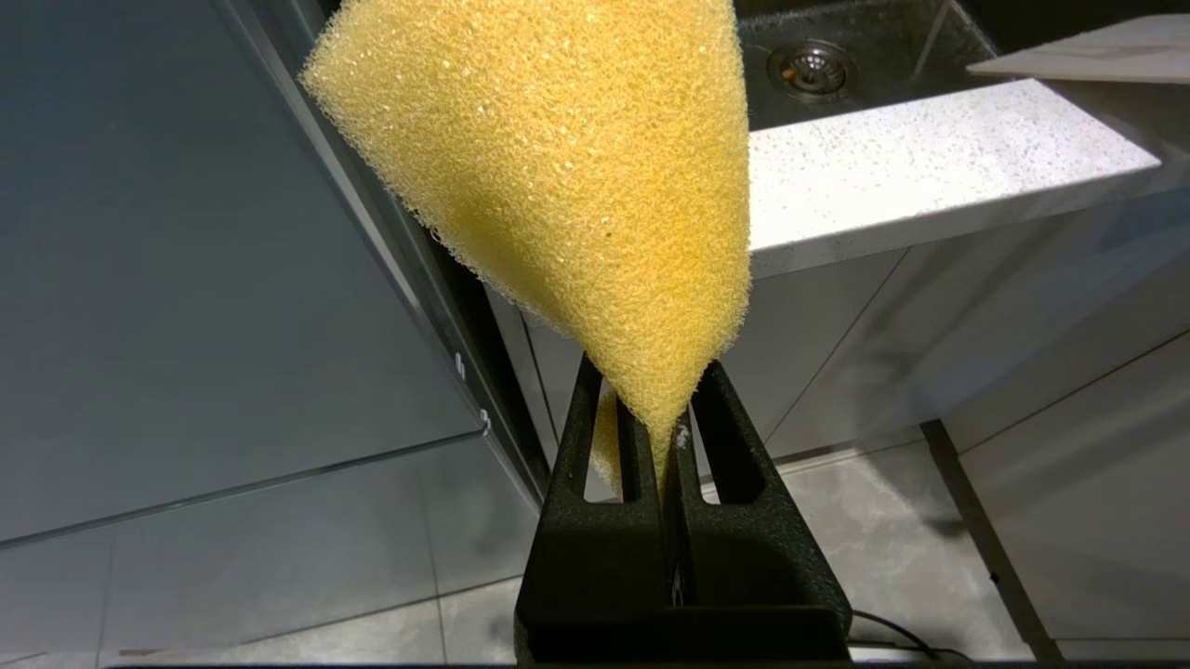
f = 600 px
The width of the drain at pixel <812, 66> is 0.11 m.
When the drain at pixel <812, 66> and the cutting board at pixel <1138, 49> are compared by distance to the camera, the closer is the cutting board.
